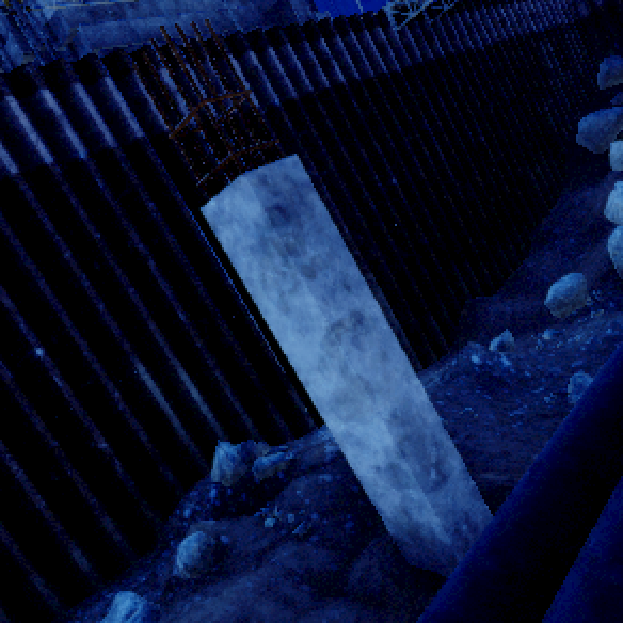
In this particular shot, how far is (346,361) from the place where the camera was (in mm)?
5217

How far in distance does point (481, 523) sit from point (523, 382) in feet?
13.0

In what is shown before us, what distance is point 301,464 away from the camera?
26.1 ft

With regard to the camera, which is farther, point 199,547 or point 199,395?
point 199,395

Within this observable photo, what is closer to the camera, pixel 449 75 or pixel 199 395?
pixel 199 395

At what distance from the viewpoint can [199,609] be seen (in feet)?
19.0

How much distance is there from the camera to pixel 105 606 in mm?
6978

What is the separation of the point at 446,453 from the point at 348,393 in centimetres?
103

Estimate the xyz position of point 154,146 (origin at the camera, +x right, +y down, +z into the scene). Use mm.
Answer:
(-2228, -2283, 10646)

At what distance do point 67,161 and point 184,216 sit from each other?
1656 mm

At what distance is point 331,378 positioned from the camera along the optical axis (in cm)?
539

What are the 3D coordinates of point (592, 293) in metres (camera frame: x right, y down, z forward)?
(5.35, -0.28, 12.83)

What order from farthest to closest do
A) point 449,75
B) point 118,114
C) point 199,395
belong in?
point 449,75 > point 118,114 > point 199,395

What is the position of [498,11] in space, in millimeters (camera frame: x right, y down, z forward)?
(5060, -7766, 19422)

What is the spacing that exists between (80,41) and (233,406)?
606 centimetres

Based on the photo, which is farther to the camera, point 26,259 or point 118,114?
point 118,114

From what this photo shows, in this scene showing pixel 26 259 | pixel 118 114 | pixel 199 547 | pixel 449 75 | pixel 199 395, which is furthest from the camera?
pixel 449 75

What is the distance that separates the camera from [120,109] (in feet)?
33.9

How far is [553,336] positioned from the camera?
37.0 ft

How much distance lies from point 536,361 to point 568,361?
18.1 inches

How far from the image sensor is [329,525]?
6.70m

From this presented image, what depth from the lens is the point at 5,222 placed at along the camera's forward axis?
28.4 ft

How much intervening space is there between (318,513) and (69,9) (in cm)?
857
